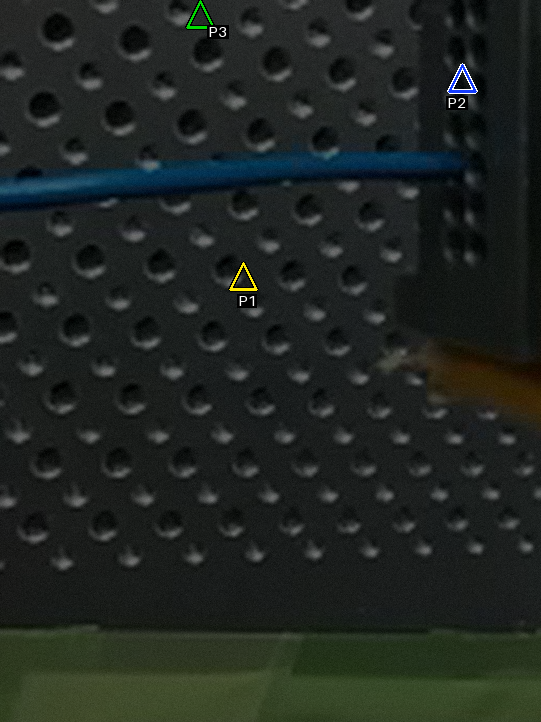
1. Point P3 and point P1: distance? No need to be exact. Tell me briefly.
Around 0.08 m, point to point.
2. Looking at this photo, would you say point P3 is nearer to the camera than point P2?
no
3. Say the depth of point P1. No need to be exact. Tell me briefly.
I'd estimate 0.36 m.
